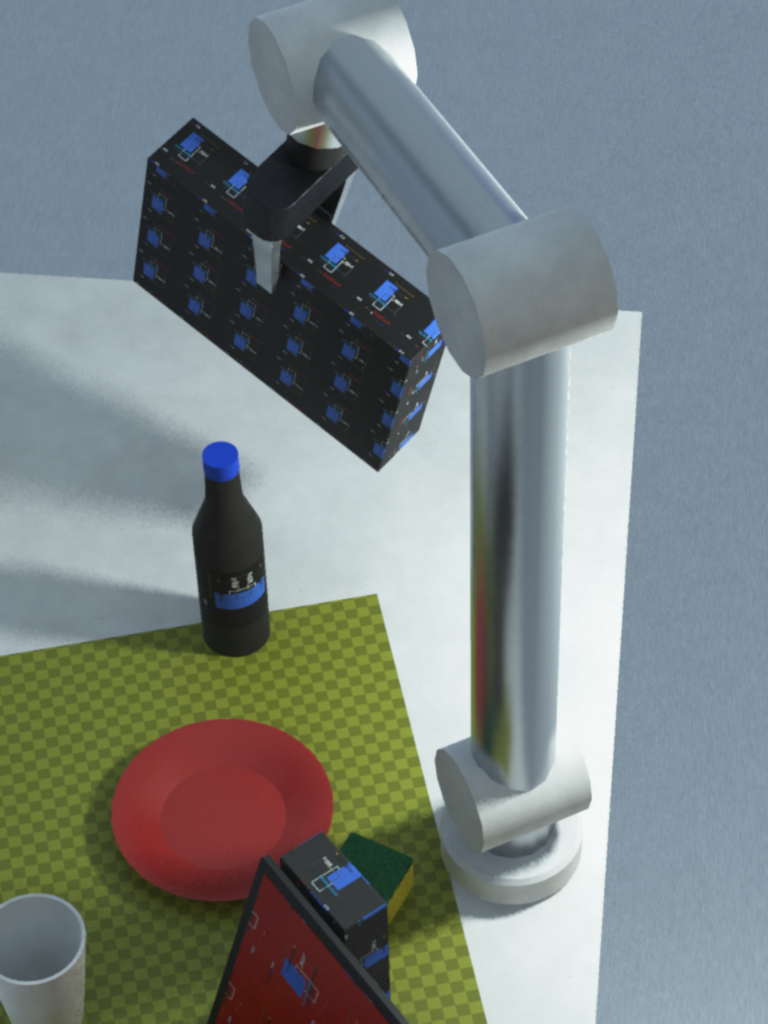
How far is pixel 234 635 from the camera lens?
243.2 centimetres

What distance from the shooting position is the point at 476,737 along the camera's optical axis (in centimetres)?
217.5

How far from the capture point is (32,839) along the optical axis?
2331 mm

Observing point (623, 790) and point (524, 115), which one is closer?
point (623, 790)

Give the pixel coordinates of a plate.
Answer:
(218, 806)

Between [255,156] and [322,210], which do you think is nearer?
[322,210]

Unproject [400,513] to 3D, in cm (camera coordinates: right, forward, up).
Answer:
(1.5, 256.3, -0.1)

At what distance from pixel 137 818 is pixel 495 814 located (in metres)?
0.323

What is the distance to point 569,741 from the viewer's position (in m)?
2.216

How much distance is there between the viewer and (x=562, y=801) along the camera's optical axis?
221.7 cm

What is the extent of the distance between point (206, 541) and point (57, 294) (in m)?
0.507

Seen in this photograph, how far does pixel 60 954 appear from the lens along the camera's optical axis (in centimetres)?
220.6

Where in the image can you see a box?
[318, 311]

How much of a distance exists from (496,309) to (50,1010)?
708 mm

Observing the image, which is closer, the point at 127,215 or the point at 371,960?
the point at 371,960

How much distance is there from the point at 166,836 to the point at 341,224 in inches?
67.24

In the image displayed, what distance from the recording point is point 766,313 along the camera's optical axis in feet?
12.333

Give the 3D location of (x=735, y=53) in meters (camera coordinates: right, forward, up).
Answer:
(0.518, 4.120, 0.676)

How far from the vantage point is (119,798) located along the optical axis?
2336 millimetres
